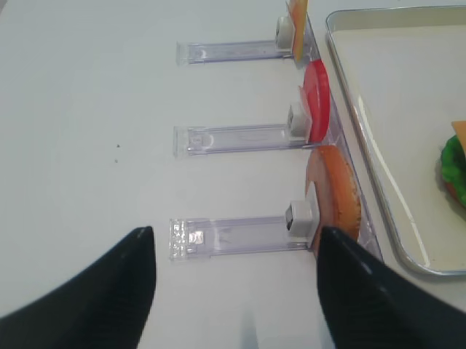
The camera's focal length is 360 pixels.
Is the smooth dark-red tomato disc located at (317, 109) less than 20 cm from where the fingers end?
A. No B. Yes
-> A.
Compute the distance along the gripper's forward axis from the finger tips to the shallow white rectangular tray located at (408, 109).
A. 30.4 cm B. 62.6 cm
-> A.
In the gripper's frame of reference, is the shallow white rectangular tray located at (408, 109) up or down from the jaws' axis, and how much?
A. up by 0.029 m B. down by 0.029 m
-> B.
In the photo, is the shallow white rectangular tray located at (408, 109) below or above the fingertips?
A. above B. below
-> A.
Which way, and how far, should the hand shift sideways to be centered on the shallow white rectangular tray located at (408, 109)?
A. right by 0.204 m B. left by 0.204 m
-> A.
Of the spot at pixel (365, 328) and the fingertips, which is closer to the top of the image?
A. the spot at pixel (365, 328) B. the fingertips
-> B.
